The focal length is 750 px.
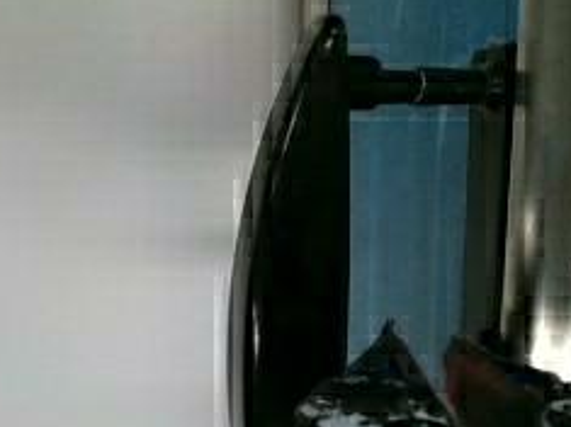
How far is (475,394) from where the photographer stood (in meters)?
0.155

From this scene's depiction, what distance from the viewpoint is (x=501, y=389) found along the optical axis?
0.141 metres

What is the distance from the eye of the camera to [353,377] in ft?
0.455

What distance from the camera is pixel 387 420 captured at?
0.380 feet
